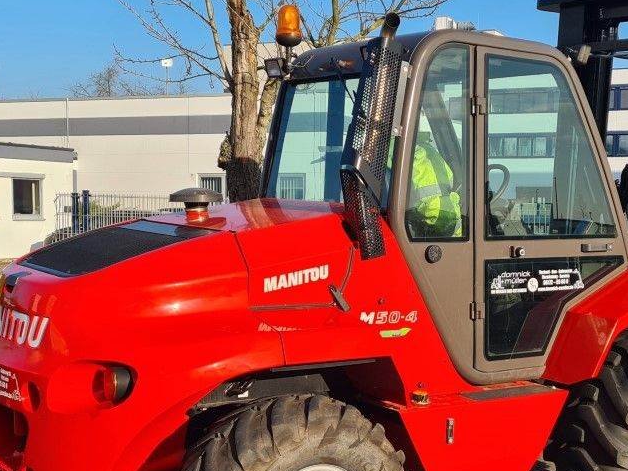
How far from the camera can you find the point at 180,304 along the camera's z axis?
12.8 feet

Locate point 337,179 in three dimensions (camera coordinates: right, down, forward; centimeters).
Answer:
(12, -27, 487)

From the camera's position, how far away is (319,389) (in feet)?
14.9

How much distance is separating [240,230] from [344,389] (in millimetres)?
979

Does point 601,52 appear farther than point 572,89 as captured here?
Yes

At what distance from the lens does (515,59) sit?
4714 millimetres

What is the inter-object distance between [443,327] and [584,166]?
1209 millimetres

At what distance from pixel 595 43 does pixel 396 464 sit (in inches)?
118

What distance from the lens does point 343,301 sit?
13.6 feet

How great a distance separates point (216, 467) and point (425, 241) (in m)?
1.38

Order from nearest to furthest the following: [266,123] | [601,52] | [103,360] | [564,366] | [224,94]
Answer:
1. [103,360]
2. [564,366]
3. [601,52]
4. [266,123]
5. [224,94]

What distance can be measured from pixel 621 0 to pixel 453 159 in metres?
2.07

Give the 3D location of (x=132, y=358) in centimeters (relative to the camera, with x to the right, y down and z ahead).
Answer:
(-70, 48, 386)

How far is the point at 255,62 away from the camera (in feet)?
30.3

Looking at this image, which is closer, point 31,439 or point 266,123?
point 31,439

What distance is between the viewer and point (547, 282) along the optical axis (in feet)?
15.8

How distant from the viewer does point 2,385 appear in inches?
164

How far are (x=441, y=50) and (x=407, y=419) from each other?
5.48 feet

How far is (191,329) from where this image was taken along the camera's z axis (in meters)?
3.91

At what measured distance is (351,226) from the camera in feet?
14.0

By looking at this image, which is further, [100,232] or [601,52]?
[601,52]

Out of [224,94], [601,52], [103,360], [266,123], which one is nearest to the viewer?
[103,360]

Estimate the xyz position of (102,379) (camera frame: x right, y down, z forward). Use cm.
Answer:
(-83, 57, 392)
